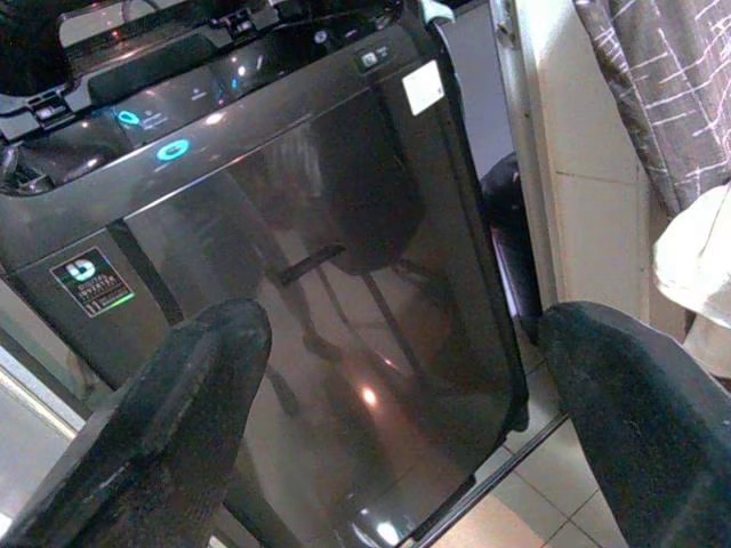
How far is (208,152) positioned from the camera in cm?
44.9

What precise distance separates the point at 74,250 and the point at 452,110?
488 millimetres

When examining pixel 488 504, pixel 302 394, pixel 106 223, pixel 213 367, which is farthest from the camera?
pixel 488 504

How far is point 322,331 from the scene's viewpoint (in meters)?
0.591

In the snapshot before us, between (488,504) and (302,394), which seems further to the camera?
(488,504)

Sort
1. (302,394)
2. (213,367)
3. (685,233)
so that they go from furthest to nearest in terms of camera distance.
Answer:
(302,394) > (685,233) > (213,367)

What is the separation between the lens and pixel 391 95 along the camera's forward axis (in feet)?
1.809

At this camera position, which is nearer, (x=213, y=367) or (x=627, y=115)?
(x=213, y=367)

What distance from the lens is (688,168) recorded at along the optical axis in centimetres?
35.9

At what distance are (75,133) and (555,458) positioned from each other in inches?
39.09

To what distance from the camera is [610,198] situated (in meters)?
0.612

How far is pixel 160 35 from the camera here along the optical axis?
2.611ft

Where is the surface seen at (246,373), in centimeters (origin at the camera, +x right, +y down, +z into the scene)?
(-2.4, 1.9, 8.9)

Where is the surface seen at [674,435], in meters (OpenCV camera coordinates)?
(0.040, 0.021, 0.062)

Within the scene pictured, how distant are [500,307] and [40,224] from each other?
2.208ft

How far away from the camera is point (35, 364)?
0.420 metres

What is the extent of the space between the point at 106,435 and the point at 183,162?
42.7cm

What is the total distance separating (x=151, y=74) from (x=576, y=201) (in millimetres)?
719

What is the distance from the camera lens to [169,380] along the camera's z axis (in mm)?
67

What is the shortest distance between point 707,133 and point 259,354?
0.391 meters

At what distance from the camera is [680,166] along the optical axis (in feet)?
1.185

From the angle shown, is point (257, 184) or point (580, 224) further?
point (580, 224)

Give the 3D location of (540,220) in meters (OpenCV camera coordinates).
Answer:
(0.279, -0.093, 0.762)
